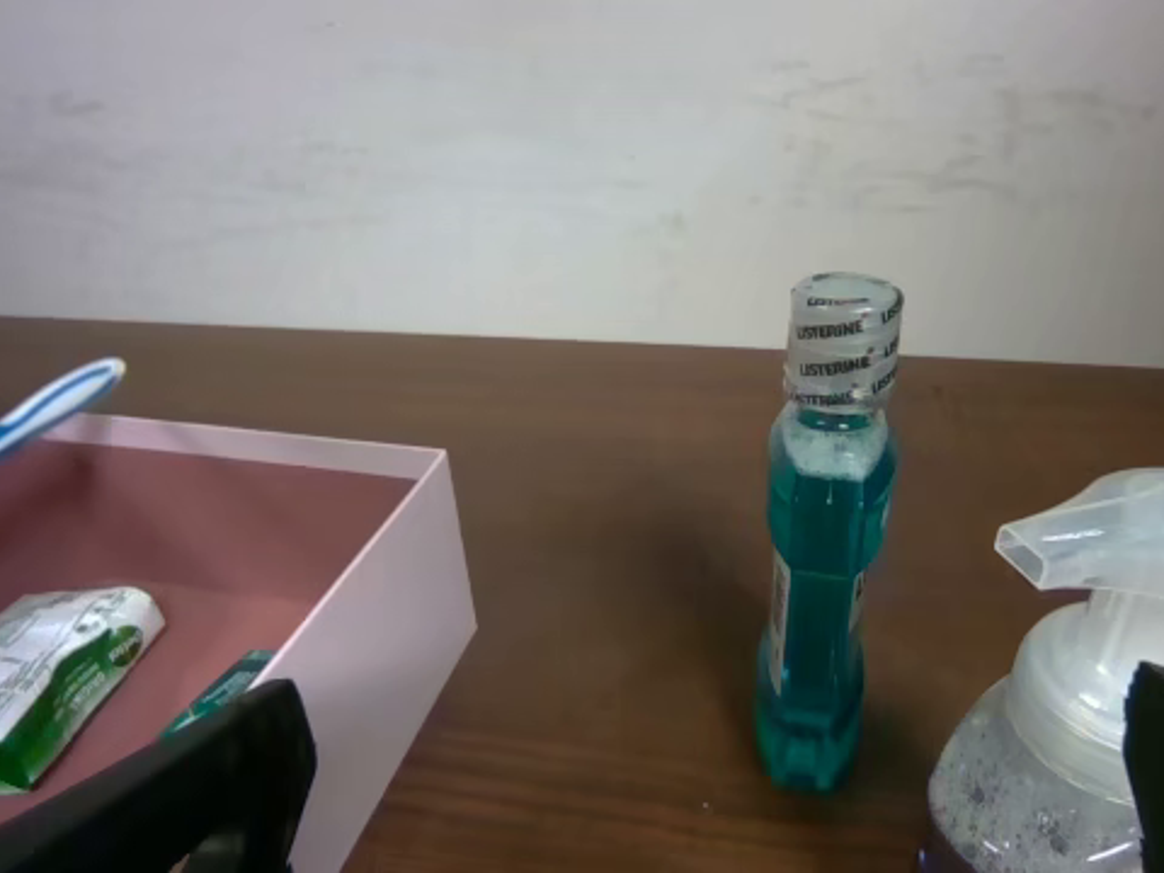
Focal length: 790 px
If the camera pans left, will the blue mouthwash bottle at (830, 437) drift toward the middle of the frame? No.
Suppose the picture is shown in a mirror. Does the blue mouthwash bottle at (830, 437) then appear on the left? Yes.
